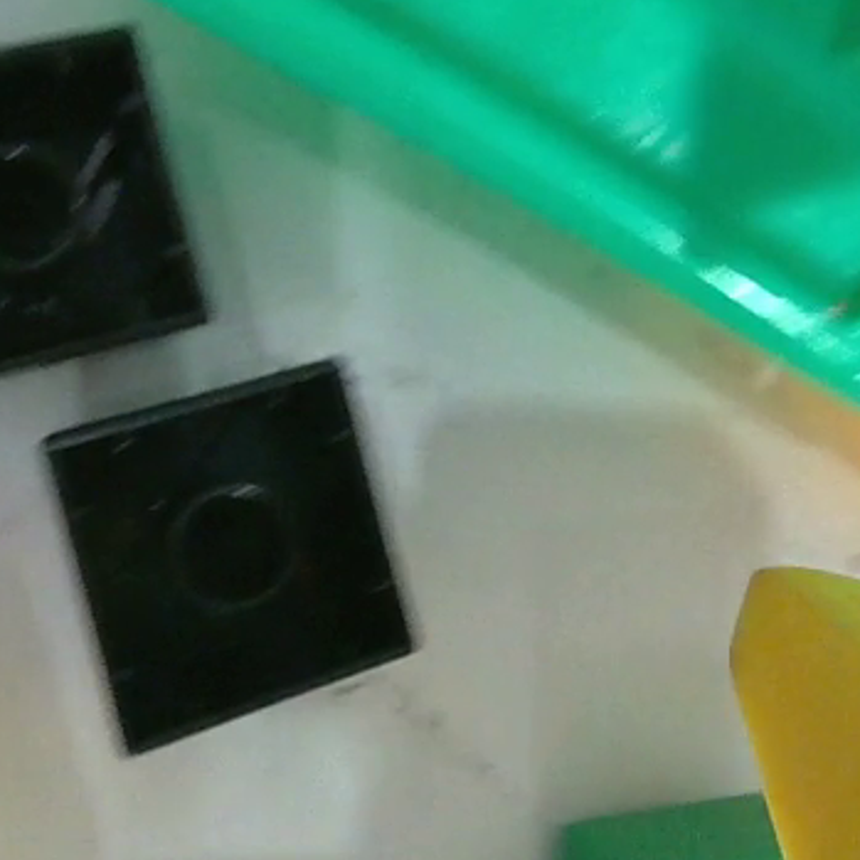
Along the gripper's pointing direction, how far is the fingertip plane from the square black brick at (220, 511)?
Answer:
approx. 0.2 inches
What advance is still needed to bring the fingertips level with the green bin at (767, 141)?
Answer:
approx. 1.0 inches
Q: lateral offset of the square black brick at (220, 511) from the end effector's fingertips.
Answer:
0.4 inches to the left
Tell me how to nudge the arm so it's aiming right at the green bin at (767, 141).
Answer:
1.7 inches to the right; 1.6 inches up
